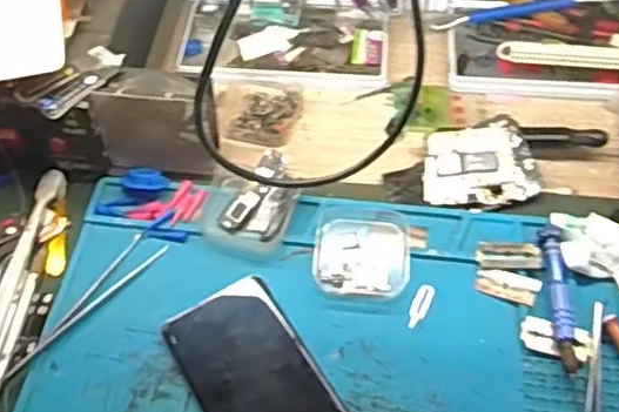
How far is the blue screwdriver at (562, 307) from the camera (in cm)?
46.7
